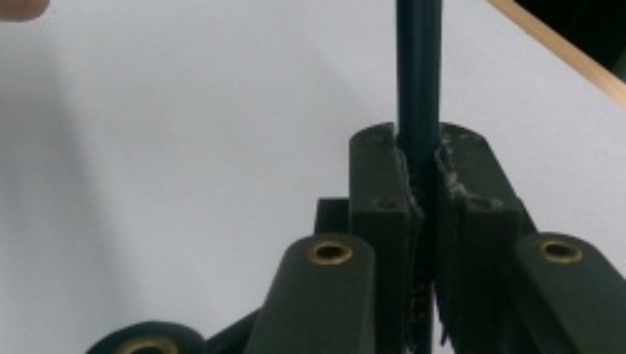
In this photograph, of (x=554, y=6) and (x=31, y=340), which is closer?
(x=31, y=340)

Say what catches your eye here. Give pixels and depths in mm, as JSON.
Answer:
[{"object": "dark shaft", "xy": [420, 16], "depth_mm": 91}]

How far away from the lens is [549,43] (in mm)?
498

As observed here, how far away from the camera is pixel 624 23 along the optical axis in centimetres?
129.0

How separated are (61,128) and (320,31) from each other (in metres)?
0.174

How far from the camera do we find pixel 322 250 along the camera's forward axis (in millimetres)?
77

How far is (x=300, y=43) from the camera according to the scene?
325 millimetres

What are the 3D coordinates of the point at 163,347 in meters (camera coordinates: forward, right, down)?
(0.062, -0.016, 0.019)

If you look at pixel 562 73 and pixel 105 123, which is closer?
pixel 105 123

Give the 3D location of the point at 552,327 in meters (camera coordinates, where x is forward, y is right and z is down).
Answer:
(0.060, 0.028, 0.018)

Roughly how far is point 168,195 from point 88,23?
13.0 cm

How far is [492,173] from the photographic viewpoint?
0.088 meters

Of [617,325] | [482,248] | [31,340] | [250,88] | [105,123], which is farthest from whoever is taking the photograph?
[250,88]

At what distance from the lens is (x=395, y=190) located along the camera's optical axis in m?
0.086

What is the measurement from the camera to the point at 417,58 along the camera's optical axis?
0.094 m

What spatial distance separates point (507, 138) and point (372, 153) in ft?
0.741

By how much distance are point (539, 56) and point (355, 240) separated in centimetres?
38.6

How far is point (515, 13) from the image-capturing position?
53.7 centimetres
